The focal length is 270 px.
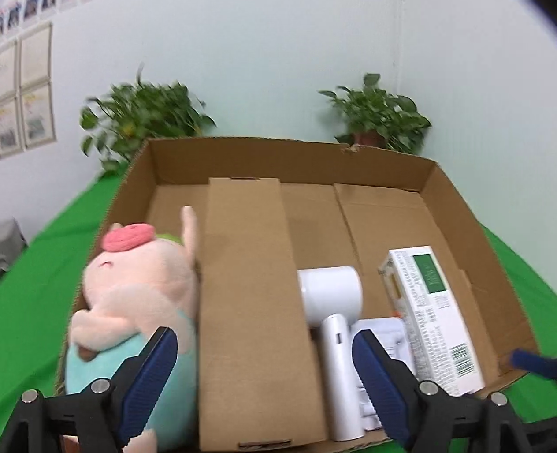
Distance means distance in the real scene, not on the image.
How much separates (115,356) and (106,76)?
1.300 meters

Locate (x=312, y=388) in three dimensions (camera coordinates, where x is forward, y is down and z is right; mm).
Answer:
(154, 105, 24)

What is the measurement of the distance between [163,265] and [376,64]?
132.2 centimetres

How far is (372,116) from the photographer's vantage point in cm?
96.5

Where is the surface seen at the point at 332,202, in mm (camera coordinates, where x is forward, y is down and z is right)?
(392, -36, 79)

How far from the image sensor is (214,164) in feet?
1.220

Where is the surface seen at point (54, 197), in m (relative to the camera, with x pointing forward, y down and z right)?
(1.102, -0.200, -1.208)

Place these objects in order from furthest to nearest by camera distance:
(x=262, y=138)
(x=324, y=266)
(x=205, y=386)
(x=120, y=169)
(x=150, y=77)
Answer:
(x=150, y=77)
(x=120, y=169)
(x=262, y=138)
(x=324, y=266)
(x=205, y=386)

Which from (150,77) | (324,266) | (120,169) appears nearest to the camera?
(324,266)

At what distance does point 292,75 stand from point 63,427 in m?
1.267

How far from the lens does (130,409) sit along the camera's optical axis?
56mm

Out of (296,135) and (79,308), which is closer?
(79,308)

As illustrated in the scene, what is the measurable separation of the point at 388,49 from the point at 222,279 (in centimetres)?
134.6

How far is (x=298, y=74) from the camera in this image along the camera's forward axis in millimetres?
1070

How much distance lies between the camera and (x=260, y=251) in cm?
23.0

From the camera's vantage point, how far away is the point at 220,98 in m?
1.080

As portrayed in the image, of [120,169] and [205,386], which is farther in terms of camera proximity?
[120,169]

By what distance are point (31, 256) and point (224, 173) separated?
416mm

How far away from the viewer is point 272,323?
18.4cm

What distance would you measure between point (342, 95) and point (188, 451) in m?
1.302

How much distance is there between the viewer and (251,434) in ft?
0.417

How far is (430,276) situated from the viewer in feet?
0.861

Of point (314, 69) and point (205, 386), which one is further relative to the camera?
point (314, 69)
